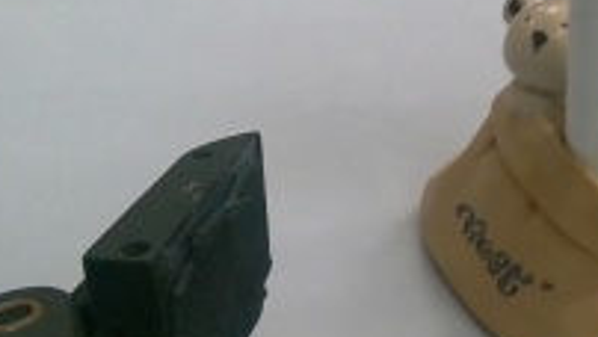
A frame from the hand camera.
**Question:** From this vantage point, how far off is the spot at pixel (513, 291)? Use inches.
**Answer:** 7.3 in

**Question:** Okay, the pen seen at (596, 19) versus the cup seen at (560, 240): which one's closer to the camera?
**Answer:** the pen

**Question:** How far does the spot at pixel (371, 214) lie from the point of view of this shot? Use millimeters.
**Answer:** 235 mm

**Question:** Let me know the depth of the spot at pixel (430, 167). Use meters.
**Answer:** 0.257 m

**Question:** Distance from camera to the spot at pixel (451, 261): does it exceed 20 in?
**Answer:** nope

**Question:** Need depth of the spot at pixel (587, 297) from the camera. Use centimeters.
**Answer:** 17.1 cm

